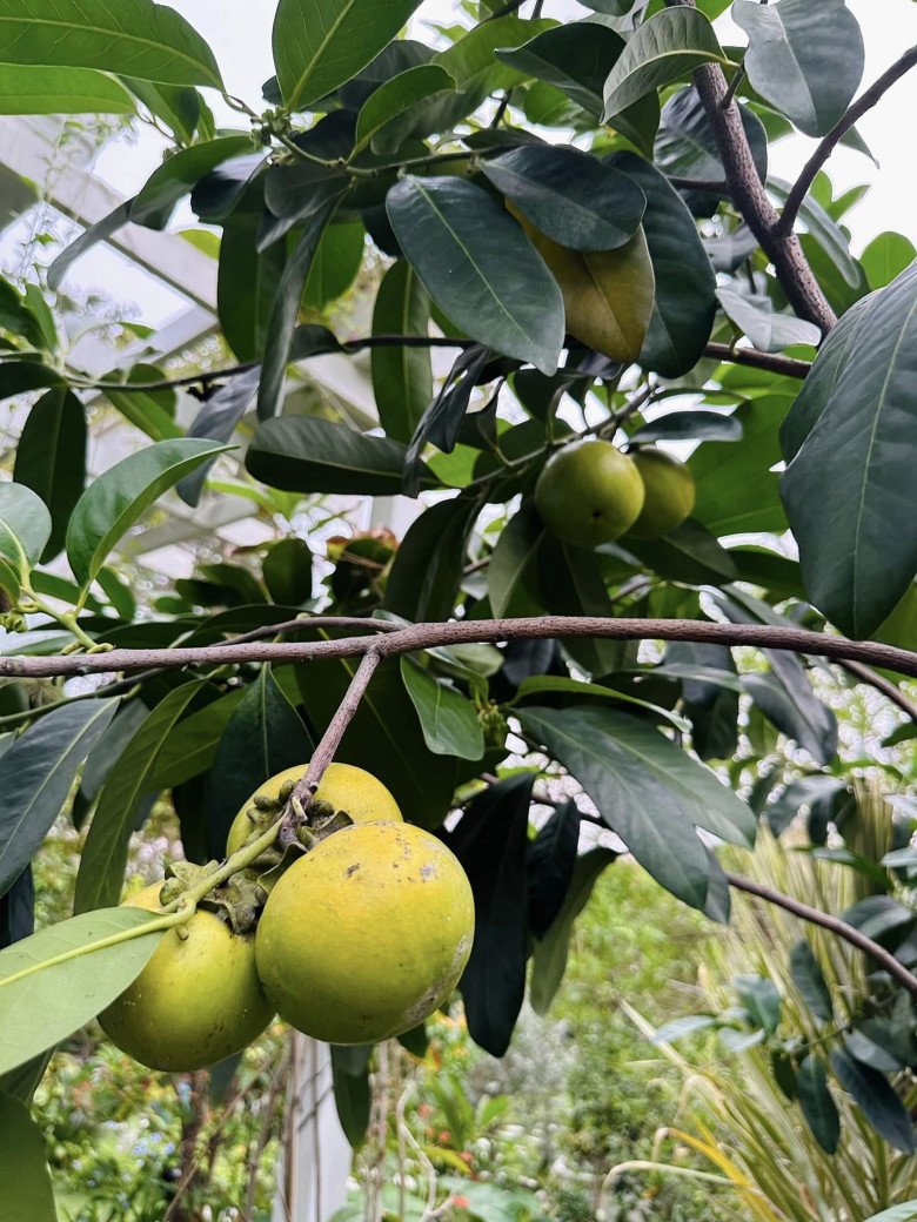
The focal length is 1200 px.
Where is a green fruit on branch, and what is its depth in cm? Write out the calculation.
Position in the image: (366, 934)
Edges: (287, 1019), (444, 846)
Size in pixels = sqrt((444 - 287)^2 + (1019 - 846)^2) = 234 px
Physical size ≈ 9.0 cm
Depth = focal length * physical size / size in pixels = 1200 * 9.0 / 234 = 46.2 cm
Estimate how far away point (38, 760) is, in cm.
68.6
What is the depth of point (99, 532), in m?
0.625
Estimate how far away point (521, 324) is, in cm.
63.6
